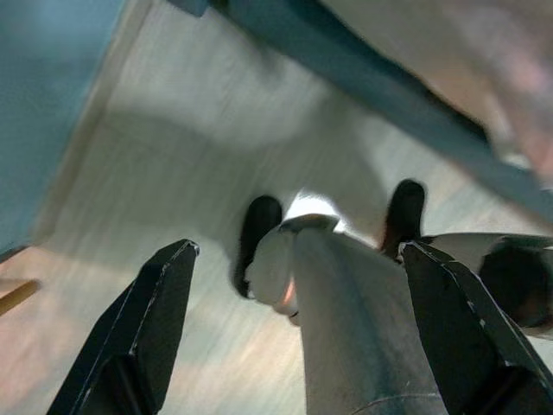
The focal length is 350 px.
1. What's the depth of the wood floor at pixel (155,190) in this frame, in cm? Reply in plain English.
It's 61.2 cm away.
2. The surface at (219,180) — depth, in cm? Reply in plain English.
Around 62.2 cm.
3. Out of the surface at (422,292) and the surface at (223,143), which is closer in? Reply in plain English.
the surface at (422,292)
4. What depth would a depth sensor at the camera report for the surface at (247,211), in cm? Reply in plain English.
The surface at (247,211) sits about 63.1 cm away.
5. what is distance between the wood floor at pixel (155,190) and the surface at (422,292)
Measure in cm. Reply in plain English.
Looks like 57.4 cm.
